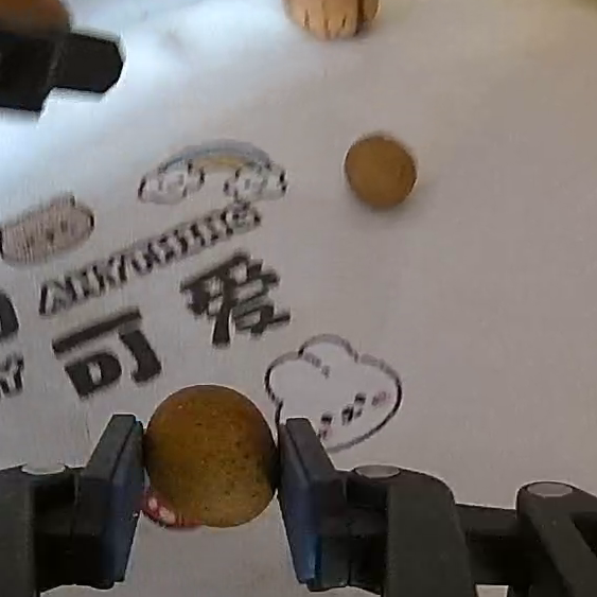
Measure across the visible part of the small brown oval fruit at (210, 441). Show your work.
True size ≈ 2.4 cm
Endpoints: (210, 385), (210, 526)
Apparent size = 526 - 385 = 141 px
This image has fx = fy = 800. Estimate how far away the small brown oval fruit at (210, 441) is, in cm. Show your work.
Depth = focal length · true size / apparent size = 800 · 2.4 / 141 = 13.6 cm
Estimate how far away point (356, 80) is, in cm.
35.2
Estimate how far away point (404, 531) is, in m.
0.082
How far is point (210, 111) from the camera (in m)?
0.349
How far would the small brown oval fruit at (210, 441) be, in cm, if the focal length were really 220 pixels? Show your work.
Depth = focal length · true size / apparent size = 220 · 2.4 / 141 = 3.7 cm
